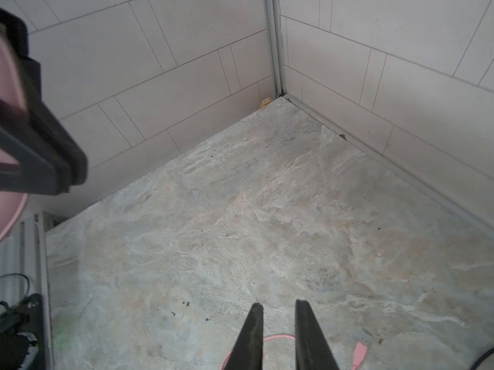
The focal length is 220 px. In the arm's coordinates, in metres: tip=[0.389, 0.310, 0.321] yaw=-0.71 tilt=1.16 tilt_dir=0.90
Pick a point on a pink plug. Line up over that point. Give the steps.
Pink plug: pixel (361, 349)
Where the gripper would land: (296, 363)
Gap right in the image: about 0.097 m
Gap up in the image: about 0.015 m
Image right, in the arm's axes = (cos(yaw), sin(yaw)) = (cos(-0.71), sin(-0.71)) = (0.758, -0.652)
Image up, in the arm's axes = (-sin(yaw), cos(yaw)) = (0.652, 0.758)
Move = gap right * image right + gap up * image up = 0.097 * (0.758, -0.652) + 0.015 * (0.652, 0.758) = (0.083, -0.052) m
Goal = tip + move = (0.389, 0.310) + (0.083, -0.052) = (0.472, 0.258) m
Distance to move = sqrt(0.083^2 + (-0.052)^2) = 0.098 m
Lined up before moving (within 0.02 m)? 0.098 >= 0.02, so no
